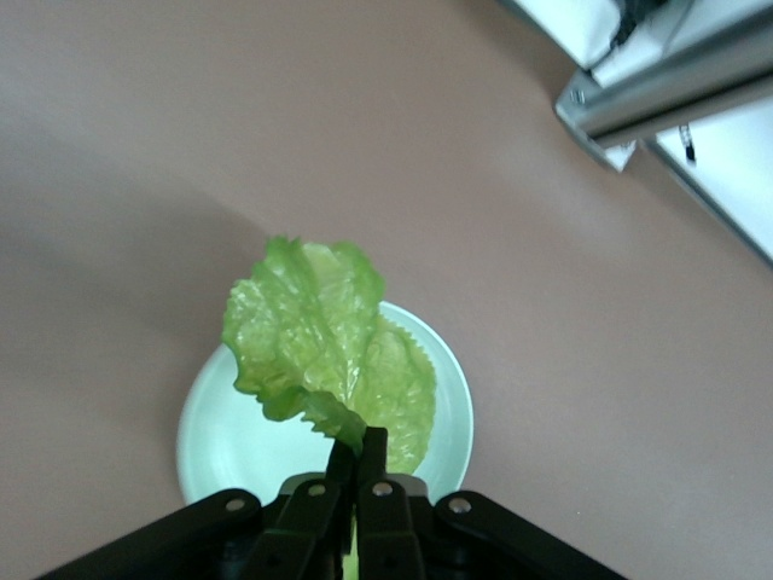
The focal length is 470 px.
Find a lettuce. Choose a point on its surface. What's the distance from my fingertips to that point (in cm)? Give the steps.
Where the fingertips would meet: pixel (360, 472), depth ≈ 16.4 cm
Lettuce: pixel (318, 353), depth ≈ 14.6 cm
Forward = object depth - fingertip depth = 14.6 - 16.4 = -1.8 cm
Right of the fingertips ≈ -1.2 cm
Down from the fingertips ≈ -4.4 cm
Distance = √(forward² + right² + down²) = √((-1.8)² + (-1.2)² + (-4.4)²) = 4.9 cm
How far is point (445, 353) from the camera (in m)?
0.330
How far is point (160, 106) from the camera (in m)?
0.293
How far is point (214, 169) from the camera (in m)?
0.304
